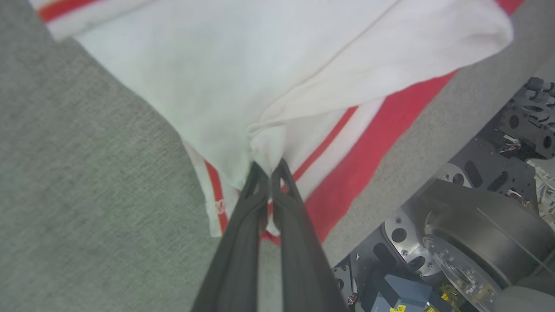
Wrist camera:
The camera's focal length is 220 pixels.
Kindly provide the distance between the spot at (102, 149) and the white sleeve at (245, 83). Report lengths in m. 0.066 m.
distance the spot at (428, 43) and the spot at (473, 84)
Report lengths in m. 0.048 m.
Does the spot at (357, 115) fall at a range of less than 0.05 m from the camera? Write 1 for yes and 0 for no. 0
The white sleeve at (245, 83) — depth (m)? 0.095 m.
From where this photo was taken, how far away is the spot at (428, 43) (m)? 0.107 m.
